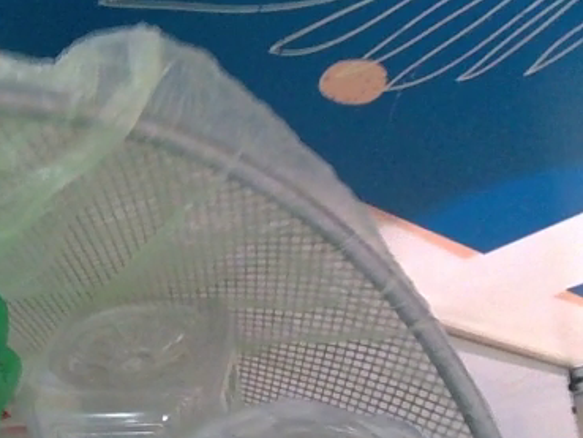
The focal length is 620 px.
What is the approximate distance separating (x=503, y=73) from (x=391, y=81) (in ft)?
0.191

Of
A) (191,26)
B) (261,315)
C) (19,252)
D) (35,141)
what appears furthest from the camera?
(191,26)

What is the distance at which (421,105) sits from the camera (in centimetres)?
34.9

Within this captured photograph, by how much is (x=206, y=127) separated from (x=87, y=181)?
0.107 ft

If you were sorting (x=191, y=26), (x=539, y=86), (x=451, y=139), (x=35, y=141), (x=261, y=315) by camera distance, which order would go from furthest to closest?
(x=451, y=139) > (x=539, y=86) > (x=191, y=26) > (x=261, y=315) > (x=35, y=141)

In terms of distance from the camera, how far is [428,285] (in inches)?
22.25

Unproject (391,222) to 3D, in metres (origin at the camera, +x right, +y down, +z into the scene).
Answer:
(0.074, 0.003, 0.463)

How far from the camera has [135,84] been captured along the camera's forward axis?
0.150 metres

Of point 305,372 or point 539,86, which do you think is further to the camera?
point 539,86

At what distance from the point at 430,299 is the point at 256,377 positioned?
40.7 centimetres

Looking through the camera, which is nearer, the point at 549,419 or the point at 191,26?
the point at 191,26

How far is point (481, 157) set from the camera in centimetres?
39.3

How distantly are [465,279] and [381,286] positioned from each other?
0.395m

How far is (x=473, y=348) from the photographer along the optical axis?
67.1cm

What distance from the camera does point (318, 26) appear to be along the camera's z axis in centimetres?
30.0

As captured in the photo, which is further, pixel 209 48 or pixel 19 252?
pixel 209 48

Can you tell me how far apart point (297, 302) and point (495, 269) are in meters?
0.385

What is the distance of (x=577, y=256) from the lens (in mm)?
516

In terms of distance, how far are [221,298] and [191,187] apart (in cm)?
4.6

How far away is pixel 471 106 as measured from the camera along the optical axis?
0.351m

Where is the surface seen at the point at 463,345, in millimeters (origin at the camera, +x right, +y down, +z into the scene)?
(187, 137, 664)

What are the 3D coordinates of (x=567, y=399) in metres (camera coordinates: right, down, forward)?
(0.344, 0.224, 0.752)

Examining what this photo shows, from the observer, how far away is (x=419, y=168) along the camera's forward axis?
0.403 meters
